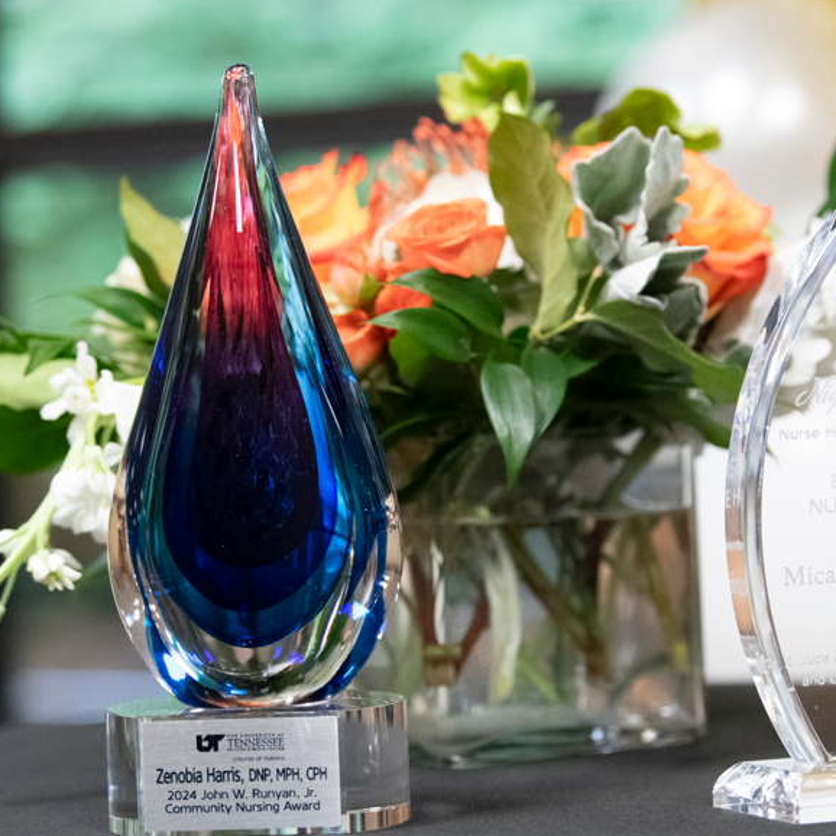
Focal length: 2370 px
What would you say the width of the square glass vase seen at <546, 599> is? 14.2 centimetres
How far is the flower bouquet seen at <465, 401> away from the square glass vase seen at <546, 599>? 8.6 centimetres
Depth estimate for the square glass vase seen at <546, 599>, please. 95.0 centimetres
